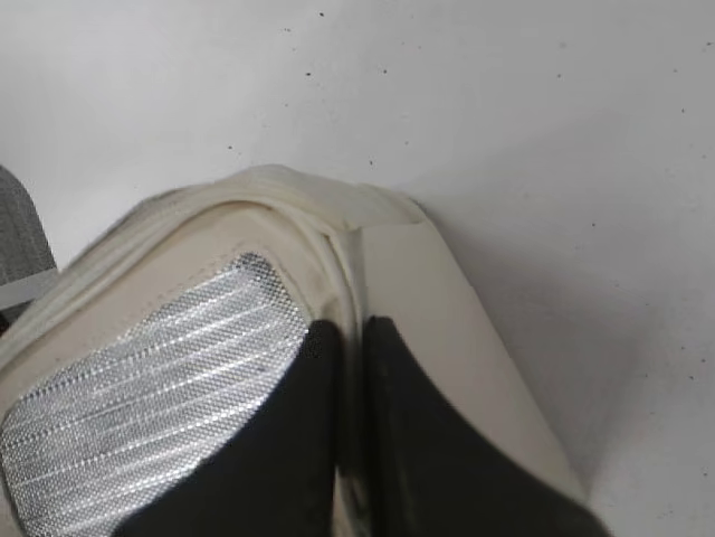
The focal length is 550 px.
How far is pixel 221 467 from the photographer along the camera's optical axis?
6.8 centimetres

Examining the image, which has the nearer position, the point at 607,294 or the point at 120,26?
the point at 607,294

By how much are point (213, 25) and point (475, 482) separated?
0.861ft

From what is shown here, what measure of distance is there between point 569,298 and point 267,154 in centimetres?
15.1

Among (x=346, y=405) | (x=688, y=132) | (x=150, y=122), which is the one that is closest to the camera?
(x=346, y=405)

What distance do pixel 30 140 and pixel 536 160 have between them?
28.2 cm

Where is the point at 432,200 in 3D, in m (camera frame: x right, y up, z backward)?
(0.032, 0.021, -0.238)

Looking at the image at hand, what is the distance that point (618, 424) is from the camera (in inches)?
8.56

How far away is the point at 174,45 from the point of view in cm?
28.1

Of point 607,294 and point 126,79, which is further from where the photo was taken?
point 126,79

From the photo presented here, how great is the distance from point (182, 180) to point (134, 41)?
7.8 centimetres

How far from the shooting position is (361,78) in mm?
246

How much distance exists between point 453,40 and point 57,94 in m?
0.22

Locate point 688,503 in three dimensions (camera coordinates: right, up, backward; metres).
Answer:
(0.125, -0.097, -0.210)

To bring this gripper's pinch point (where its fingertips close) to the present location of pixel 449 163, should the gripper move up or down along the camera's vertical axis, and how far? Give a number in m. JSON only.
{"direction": "up", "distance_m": 0.061}

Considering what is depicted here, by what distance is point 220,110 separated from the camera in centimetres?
27.3

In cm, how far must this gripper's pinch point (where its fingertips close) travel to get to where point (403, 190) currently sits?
13.3

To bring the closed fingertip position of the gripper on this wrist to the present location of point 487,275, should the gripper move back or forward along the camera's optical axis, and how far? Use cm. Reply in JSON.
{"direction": "forward", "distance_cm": 11.0}

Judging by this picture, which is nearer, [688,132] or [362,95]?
[688,132]

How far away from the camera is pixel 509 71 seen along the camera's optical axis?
223mm

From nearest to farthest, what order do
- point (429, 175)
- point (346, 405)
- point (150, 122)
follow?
point (346, 405), point (429, 175), point (150, 122)

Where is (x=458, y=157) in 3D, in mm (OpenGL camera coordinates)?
(42, 39, -233)

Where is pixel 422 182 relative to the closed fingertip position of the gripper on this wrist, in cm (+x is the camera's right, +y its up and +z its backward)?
(2.9, 5.4, -11.8)

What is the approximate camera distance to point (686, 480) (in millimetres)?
210

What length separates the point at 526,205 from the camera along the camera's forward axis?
224mm

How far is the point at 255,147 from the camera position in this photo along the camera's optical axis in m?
0.27

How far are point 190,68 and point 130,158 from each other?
0.06 metres
